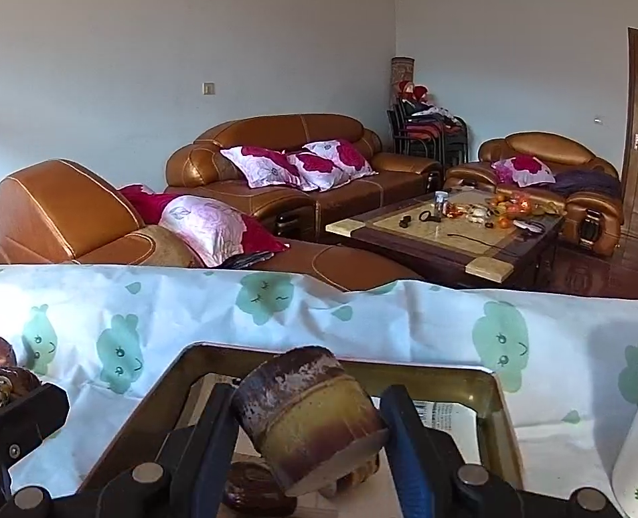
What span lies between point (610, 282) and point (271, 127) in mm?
2705

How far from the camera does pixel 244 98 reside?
293.9 centimetres

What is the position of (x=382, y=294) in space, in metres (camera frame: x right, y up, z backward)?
(0.047, -0.026, -0.302)

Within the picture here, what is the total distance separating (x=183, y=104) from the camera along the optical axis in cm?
256.7

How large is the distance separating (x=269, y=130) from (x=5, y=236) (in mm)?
1965

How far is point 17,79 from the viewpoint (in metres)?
1.670

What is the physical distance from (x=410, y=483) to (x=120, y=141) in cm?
266.2

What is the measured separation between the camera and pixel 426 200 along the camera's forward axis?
215.9 centimetres

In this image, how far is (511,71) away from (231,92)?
2.787 m

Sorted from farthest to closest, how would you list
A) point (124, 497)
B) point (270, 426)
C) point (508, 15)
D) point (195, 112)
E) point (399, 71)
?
point (399, 71) → point (508, 15) → point (195, 112) → point (270, 426) → point (124, 497)

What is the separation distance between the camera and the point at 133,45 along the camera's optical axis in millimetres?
2165

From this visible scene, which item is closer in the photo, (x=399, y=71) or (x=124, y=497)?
(x=124, y=497)

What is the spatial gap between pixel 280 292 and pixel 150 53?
261.7 cm

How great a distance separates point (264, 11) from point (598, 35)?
3160mm

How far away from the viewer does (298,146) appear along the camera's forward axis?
3.011 meters

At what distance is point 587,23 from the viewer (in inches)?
114.60

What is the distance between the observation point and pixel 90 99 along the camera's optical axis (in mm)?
2056

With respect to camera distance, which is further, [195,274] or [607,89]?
[607,89]

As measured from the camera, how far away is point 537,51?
3331mm

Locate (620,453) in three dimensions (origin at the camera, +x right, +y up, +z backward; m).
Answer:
(0.195, -0.119, -0.188)

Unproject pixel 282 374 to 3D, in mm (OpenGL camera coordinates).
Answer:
(-9, -29, -102)

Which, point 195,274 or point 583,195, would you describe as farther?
point 583,195

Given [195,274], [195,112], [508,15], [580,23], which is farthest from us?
[508,15]
